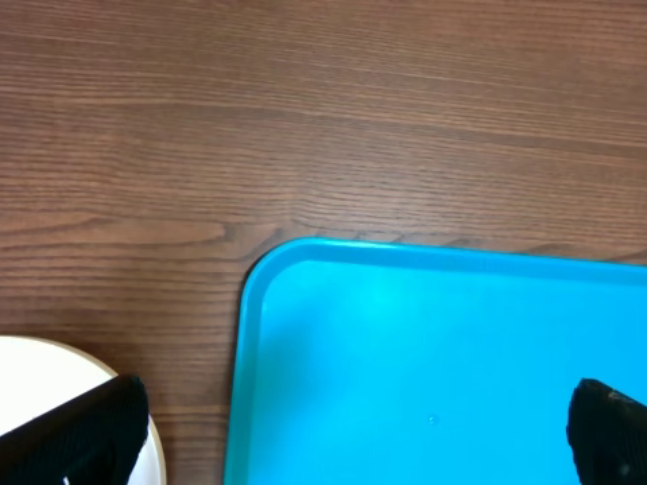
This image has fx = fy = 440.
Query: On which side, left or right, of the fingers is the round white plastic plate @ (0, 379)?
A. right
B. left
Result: B. left
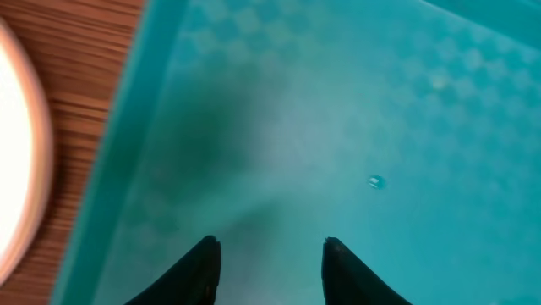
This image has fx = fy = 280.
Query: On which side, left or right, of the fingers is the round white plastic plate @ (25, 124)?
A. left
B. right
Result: A. left
